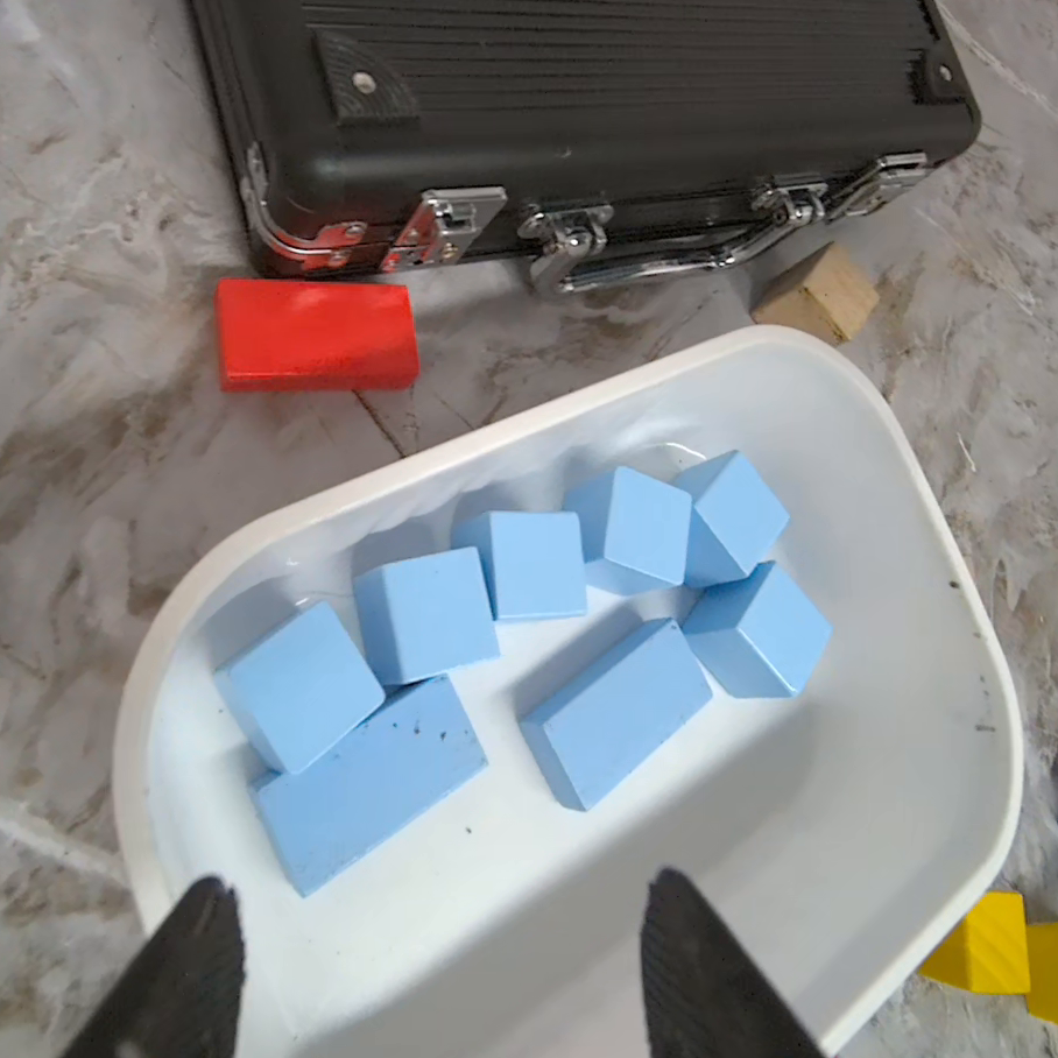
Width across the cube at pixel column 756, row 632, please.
1.6 inches.
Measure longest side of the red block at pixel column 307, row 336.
2.3 inches.
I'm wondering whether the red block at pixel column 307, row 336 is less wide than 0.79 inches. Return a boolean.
False
